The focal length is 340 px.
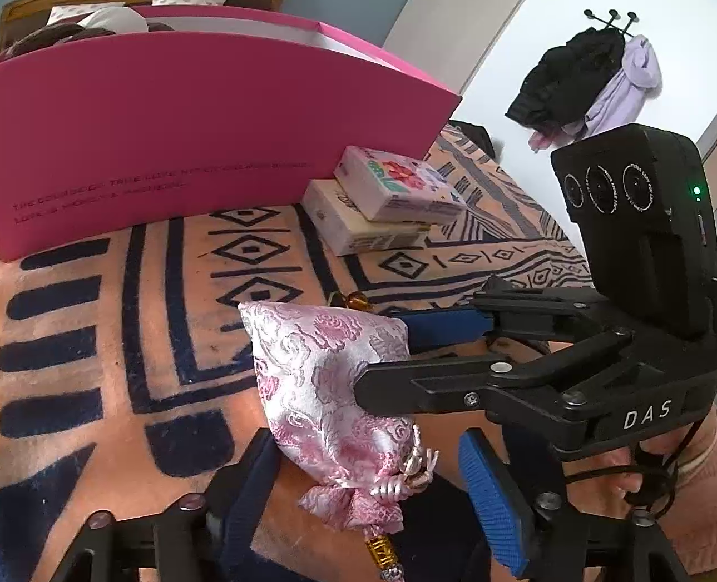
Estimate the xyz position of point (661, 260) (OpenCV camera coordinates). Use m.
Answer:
(0.114, -0.018, 0.093)

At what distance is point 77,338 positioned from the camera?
0.346 ft

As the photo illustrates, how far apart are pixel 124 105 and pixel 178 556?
0.526 ft

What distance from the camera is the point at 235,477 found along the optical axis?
0.078 meters

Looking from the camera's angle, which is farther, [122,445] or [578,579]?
[122,445]

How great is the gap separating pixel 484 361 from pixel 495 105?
187.0 centimetres

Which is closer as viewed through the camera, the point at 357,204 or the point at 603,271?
the point at 603,271

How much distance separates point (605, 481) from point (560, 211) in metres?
1.495

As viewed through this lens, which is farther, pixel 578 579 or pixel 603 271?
pixel 603 271

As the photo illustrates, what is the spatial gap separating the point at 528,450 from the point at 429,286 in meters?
0.119

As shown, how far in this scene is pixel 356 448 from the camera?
0.353ft

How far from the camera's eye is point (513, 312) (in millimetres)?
157

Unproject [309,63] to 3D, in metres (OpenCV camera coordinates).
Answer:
(-0.025, -0.114, 0.141)

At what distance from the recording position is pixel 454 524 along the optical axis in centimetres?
11.4

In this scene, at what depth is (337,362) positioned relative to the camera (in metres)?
0.113

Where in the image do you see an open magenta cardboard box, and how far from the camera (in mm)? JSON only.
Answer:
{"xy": [191, 138], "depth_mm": 141}

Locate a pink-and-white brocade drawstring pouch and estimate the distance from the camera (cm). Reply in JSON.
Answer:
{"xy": [333, 394], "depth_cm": 11.0}

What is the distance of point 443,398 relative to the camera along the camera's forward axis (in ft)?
0.330

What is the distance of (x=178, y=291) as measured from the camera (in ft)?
0.469
